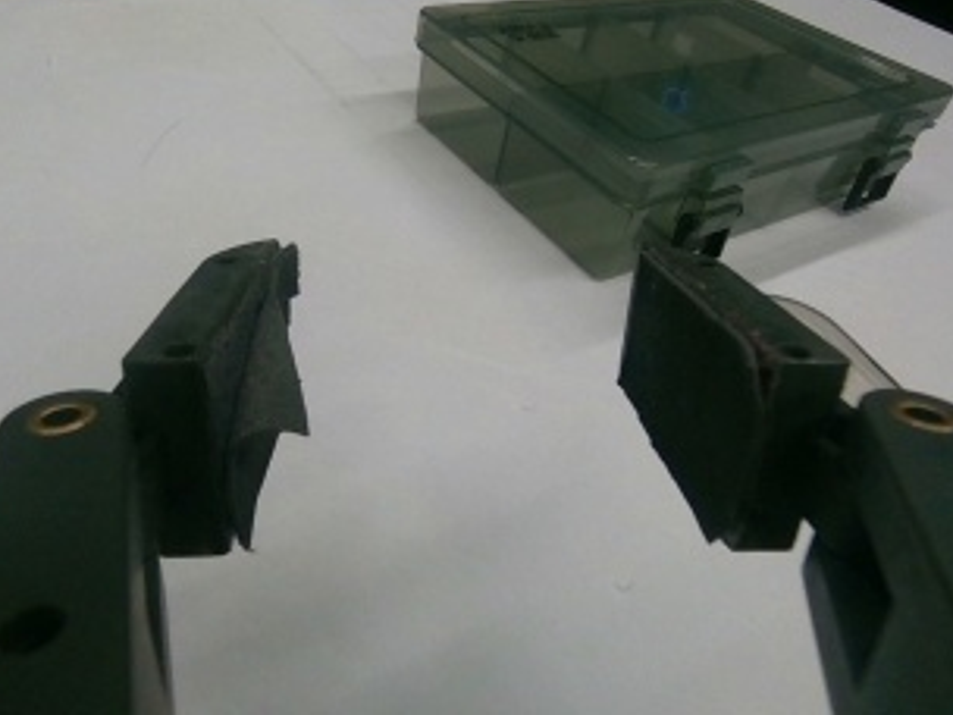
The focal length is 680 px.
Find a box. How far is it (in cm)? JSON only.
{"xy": [669, 114], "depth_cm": 23.7}
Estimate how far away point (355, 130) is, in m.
0.293
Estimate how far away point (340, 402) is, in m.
0.185
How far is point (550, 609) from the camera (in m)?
0.151
